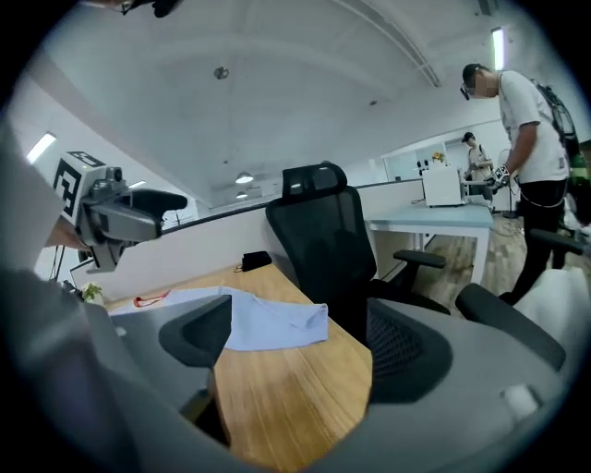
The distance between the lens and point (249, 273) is 0.496 metres.
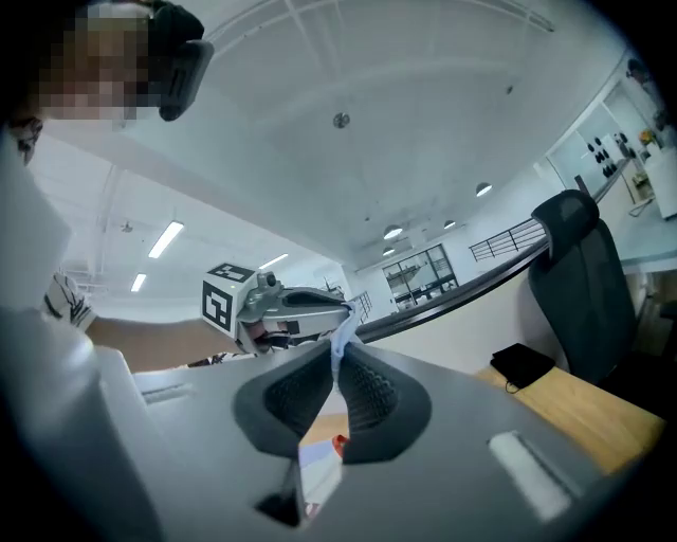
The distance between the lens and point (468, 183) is 4.206 metres.
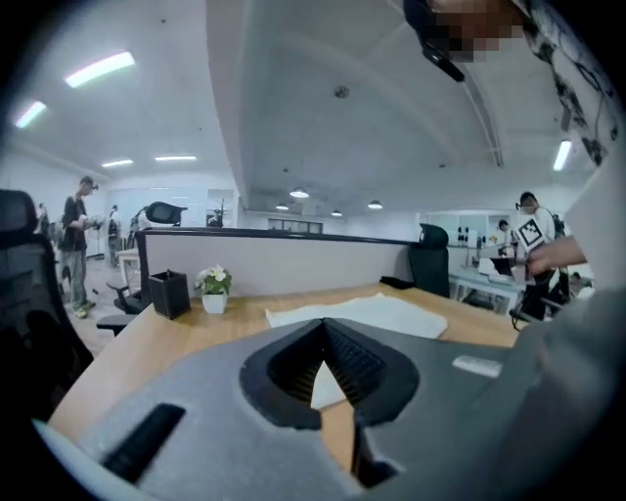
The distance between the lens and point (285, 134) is 3.030 metres.
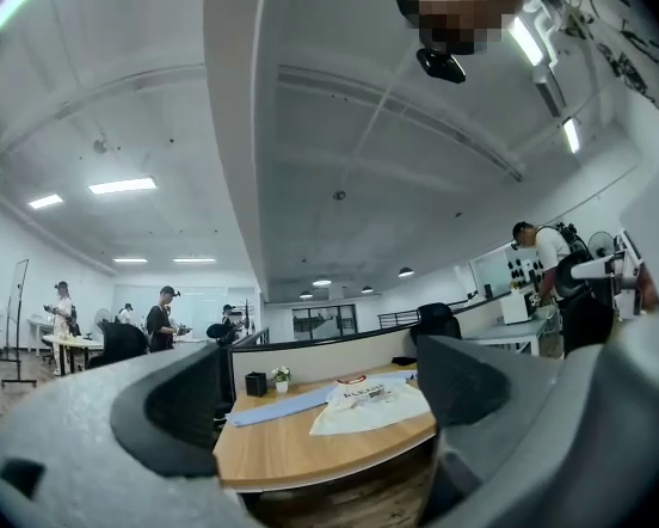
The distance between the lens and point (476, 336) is 1.372 metres.
